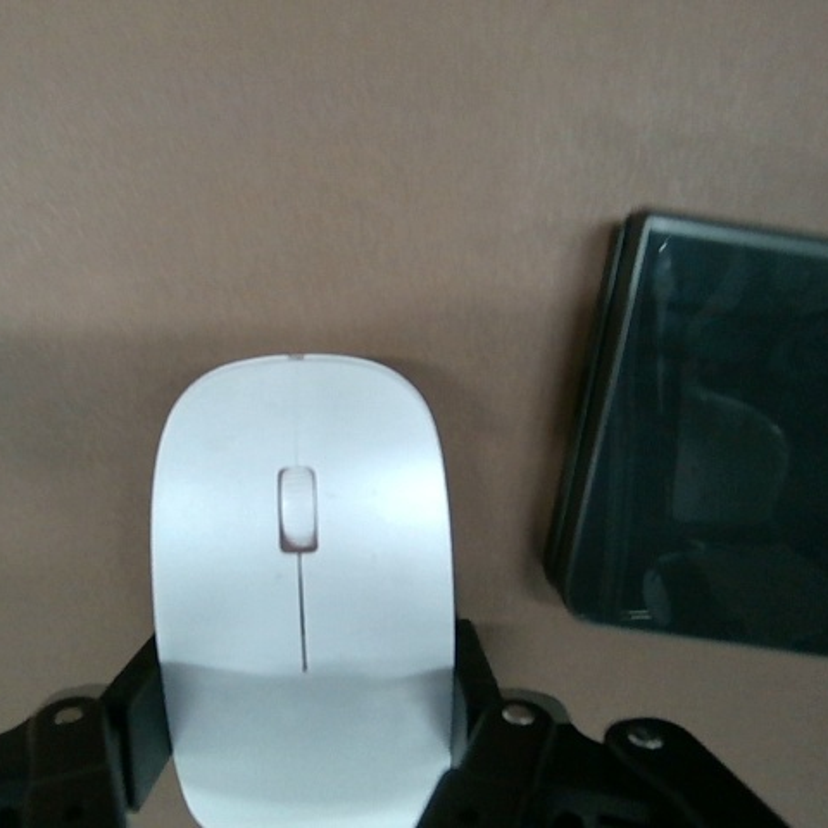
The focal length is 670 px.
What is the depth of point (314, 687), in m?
0.132
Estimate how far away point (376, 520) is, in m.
0.131
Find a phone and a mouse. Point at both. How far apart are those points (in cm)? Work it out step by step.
Phone: at (742, 449), depth: about 13.7 cm
Mouse: at (302, 518), depth: about 13.1 cm
Offset across the image: about 9.1 cm
Depth offset = 13.7 - 13.1 = 0.6 cm
Distance = sqrt(offset across the image^2 + depth offset^2) = sqrt(9.1^2 + 0.6^2) = 9.1 cm
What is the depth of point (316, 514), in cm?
13.1
